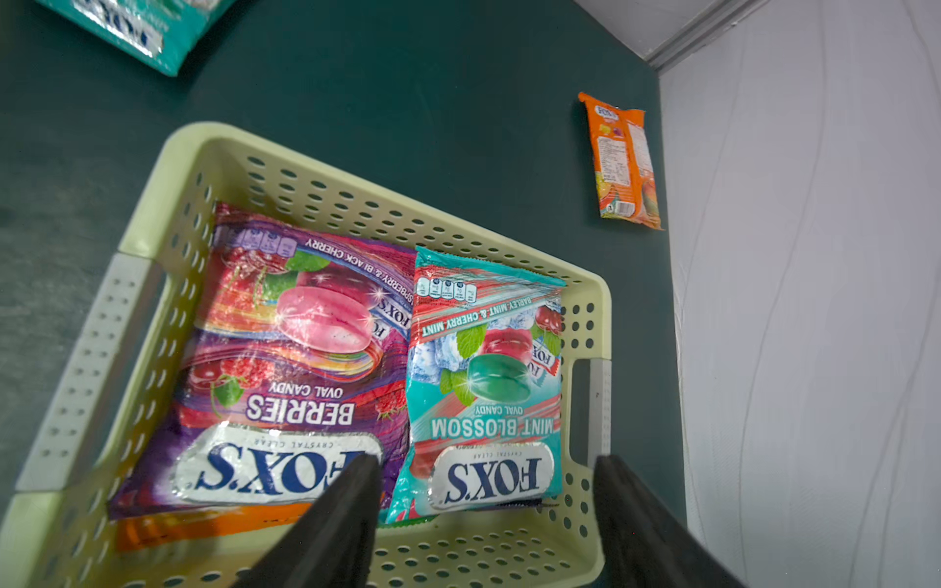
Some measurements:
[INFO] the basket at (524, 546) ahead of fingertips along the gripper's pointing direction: 8.6 cm
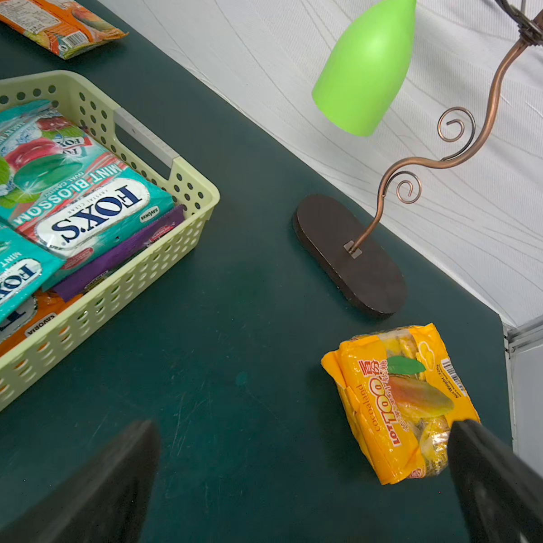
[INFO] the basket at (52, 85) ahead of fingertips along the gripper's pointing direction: 29.4 cm
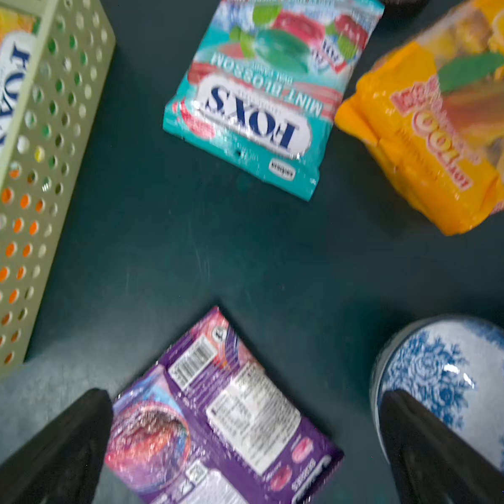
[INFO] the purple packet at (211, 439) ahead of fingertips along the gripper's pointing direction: 6.4 cm
